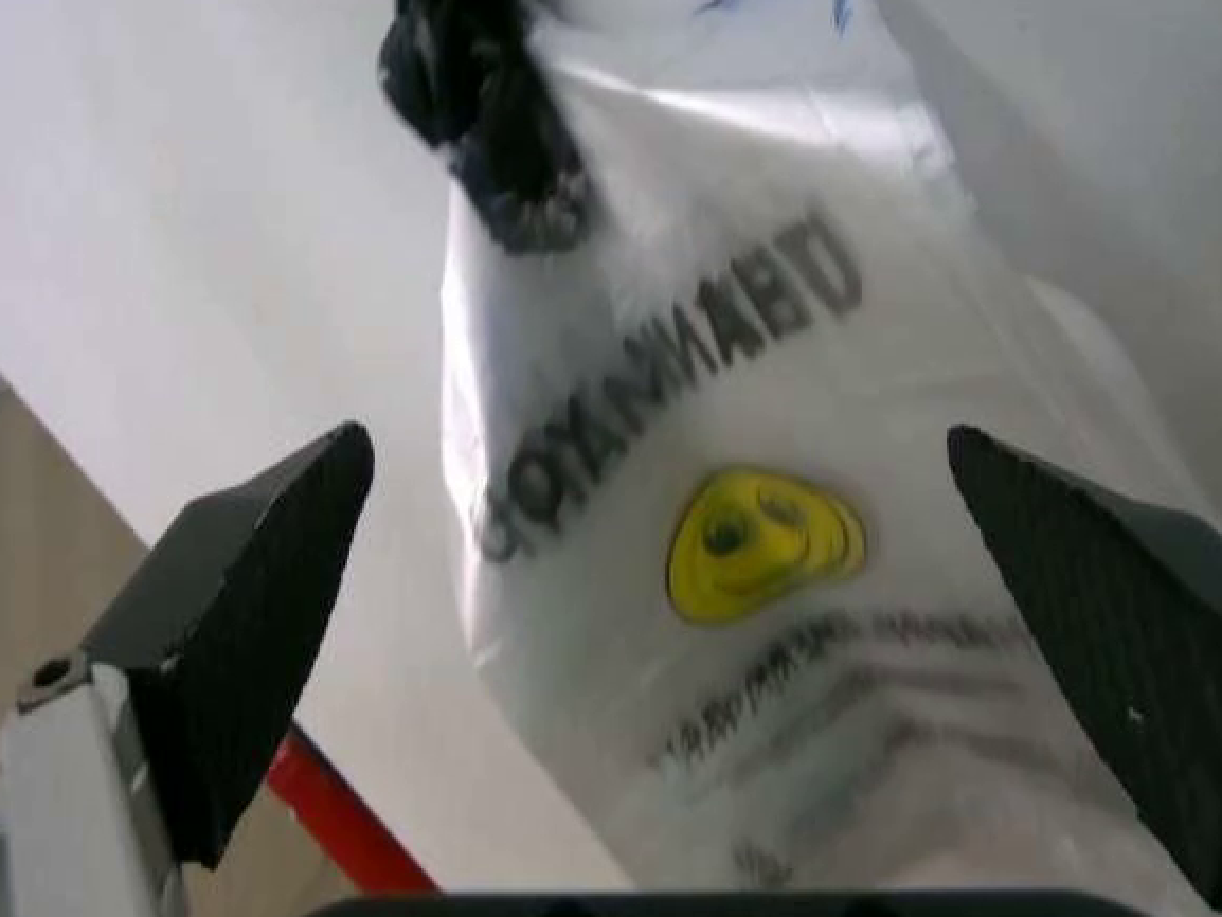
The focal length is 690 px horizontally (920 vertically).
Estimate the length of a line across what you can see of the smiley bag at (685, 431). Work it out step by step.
Real size ≈ 28.3 cm
Edge pixels: (443, 435), (1127, 424)
Size in pixels = √((1127 - 443)² + (435 - 424)²) = 684 px
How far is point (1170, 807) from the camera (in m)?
0.08
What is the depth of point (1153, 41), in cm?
21.5
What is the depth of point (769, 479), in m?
0.32
